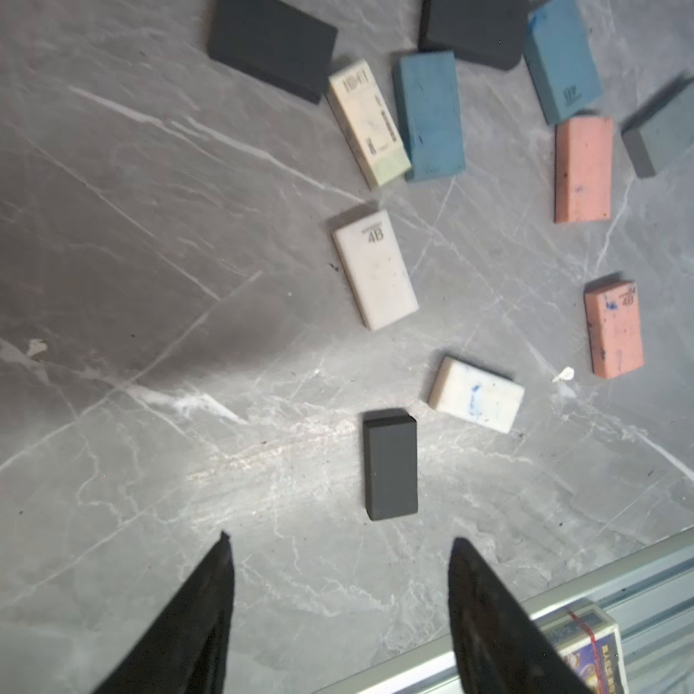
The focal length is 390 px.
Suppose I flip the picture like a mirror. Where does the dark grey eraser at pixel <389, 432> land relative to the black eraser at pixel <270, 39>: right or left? left
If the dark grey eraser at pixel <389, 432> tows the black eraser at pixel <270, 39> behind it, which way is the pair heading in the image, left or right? right
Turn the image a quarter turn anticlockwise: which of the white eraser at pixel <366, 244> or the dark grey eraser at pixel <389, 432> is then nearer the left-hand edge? the white eraser
